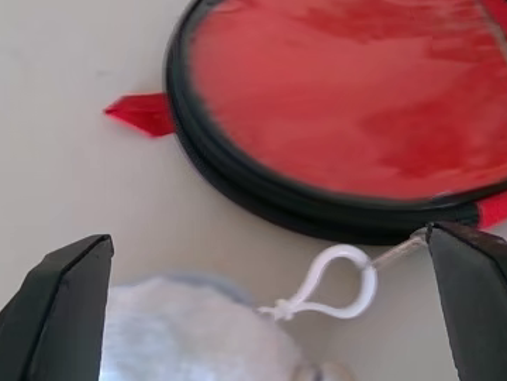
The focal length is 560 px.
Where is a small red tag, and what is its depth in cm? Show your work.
Pixel: (142, 112)
Endpoints: (115, 118), (171, 114)
Span in pixels = √((171 − 115)² + (118 − 114)²) = 56 px
Real span ≈ 2.6 cm
Distance = focal length × real span ÷ span in pixels = 560 × 2.6 ÷ 56 = 26.0 cm
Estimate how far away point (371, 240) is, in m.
0.217
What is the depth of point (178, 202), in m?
0.230
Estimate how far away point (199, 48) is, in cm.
26.3
